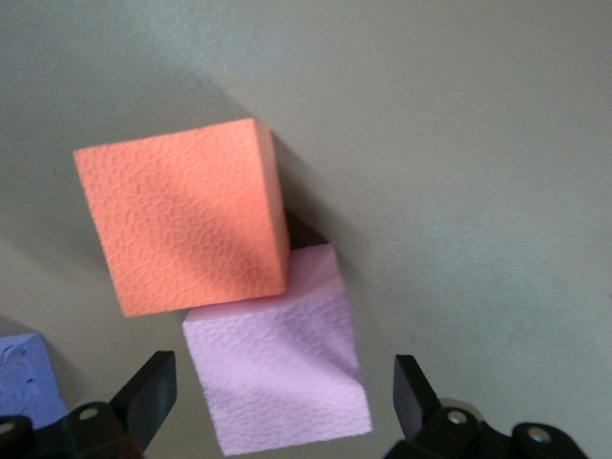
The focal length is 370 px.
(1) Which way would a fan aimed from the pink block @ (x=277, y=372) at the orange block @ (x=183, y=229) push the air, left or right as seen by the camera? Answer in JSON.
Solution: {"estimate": "left"}
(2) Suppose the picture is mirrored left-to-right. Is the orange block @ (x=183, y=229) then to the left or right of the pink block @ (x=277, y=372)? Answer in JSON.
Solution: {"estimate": "right"}
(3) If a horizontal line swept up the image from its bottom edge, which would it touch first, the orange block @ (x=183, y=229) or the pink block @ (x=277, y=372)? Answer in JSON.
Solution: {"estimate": "the pink block"}
